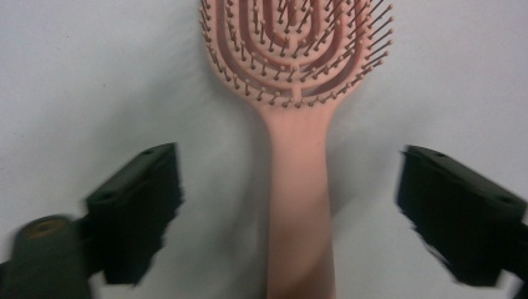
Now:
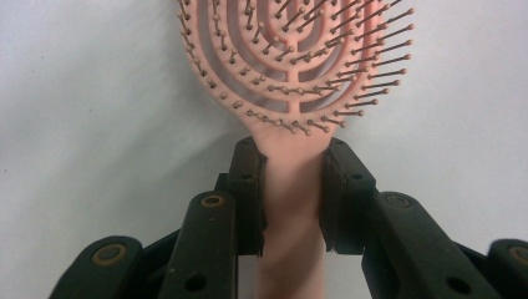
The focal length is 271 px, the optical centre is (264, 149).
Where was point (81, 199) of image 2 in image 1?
[88, 170]
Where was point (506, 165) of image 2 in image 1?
[497, 164]
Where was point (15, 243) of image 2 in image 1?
[23, 208]
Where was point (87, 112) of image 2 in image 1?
[104, 90]
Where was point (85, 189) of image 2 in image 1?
[93, 161]
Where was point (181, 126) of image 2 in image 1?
[187, 107]
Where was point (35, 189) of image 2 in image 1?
[48, 158]
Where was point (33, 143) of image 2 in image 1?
[52, 115]
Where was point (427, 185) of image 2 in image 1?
hidden
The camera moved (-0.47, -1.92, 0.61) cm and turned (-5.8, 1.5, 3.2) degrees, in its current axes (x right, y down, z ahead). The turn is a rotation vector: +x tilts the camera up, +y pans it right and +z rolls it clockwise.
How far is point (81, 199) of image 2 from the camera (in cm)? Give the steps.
Match in image 1: (88, 170)
Lens distortion: small
Without the rotation = (88, 170) rotated by (5.8, -1.5, -3.2) degrees = (79, 153)
Shift in y = 153 - 199 = -46 px
Pixels from centre = 153 - 149 = 4 px
Depth = (focal length * move down - pixels from centre * move ahead) / shift = (271 * (-1.92) - 4 * 0.61) / (-46) = (-520.32 - 2.44) / (-46) = -522.76 / (-46) = 11.4 cm
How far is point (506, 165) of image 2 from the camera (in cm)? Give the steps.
Match in image 1: (497, 164)
Lens distortion: small
Without the rotation = (497, 164) rotated by (5.8, -1.5, -3.2) degrees = (485, 124)
Shift in y = 124 - 165 = -41 px
Pixels from centre = 124 - 149 = -25 px
Depth = (focal length * move down - pixels from centre * move ahead) / shift = (271 * (-1.92) - (-25) * 0.61) / (-41) = (-520.32 - (-15.25)) / (-41) = -505.07 / (-41) = 12.3 cm
